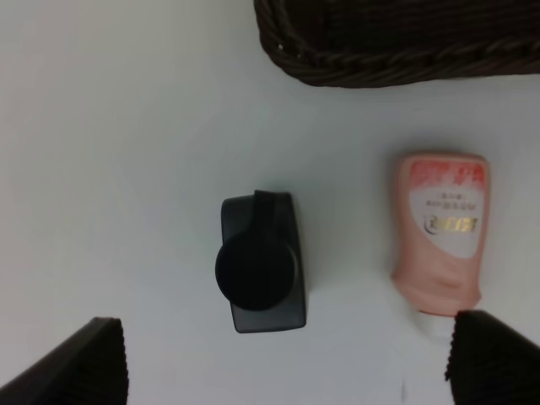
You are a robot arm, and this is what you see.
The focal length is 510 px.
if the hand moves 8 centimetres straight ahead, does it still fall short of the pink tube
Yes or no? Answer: Yes.
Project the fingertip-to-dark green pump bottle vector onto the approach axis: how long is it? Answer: Approximately 7.1 centimetres.
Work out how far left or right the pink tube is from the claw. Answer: 9.3 centimetres to the right or so.
